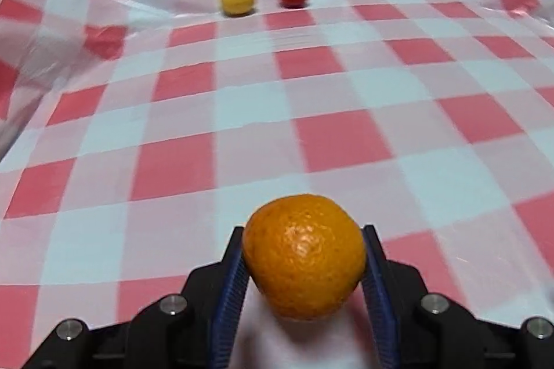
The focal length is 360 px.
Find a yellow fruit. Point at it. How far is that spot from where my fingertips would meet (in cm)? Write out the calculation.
Where the fingertips would meet: at (304, 241), depth ~ 13.1 cm
Yellow fruit: at (302, 245), depth ~ 9.1 cm
Forward = object depth - fingertip depth = 9.1 - 13.1 = -4.0 cm
Right of the fingertips ~ 0.0 cm
Down from the fingertips ~ -0.9 cm
Total distance = sqrt(forward**2 + right**2 + down**2) = sqrt((-4.0)**2 + 0.0**2 + (-0.9)**2) = 4.1 cm
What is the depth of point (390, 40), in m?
0.358
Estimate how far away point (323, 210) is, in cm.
10.1
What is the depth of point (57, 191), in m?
0.212
